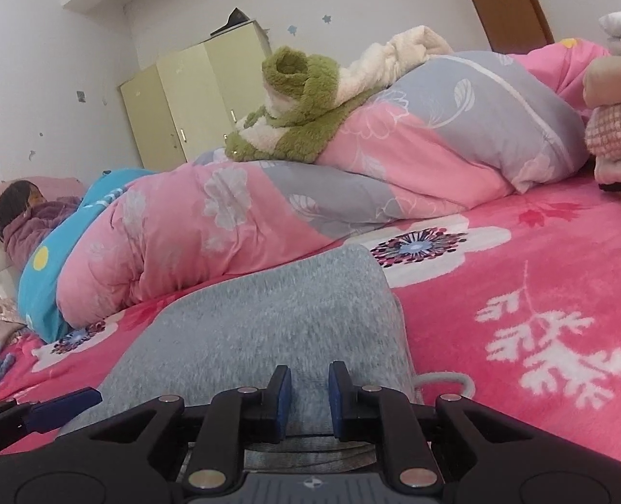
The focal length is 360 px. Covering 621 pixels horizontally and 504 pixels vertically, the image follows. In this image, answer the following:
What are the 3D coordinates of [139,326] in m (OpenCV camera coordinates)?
(-0.282, 0.116, 0.538)

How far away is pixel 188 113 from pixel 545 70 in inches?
83.74

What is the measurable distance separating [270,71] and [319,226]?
252mm

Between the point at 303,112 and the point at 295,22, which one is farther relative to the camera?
the point at 295,22

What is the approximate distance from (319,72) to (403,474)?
54.7 cm

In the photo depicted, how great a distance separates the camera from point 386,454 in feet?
0.204

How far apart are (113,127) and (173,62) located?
1.915 feet

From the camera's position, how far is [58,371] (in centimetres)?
43.2

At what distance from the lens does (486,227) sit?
451 millimetres

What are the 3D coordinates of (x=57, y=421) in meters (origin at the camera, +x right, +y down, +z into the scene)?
(-0.162, 0.103, 0.169)

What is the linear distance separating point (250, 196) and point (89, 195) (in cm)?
58.7

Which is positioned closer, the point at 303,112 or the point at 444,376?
the point at 444,376

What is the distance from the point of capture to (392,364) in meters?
0.145

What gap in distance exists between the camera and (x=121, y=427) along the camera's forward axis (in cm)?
6.9

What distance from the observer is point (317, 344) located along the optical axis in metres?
0.153

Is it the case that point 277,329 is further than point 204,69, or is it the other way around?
point 204,69

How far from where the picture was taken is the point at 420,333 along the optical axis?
0.246 metres

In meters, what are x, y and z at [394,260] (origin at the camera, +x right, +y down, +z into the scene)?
(0.104, 0.010, 0.442)

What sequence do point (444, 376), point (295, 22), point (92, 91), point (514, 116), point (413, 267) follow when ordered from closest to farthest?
point (444, 376)
point (413, 267)
point (514, 116)
point (92, 91)
point (295, 22)

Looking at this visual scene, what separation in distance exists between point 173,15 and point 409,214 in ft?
9.645

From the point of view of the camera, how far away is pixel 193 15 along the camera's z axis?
2358mm

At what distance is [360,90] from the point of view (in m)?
0.538

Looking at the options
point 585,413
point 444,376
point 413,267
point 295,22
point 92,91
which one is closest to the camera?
point 585,413
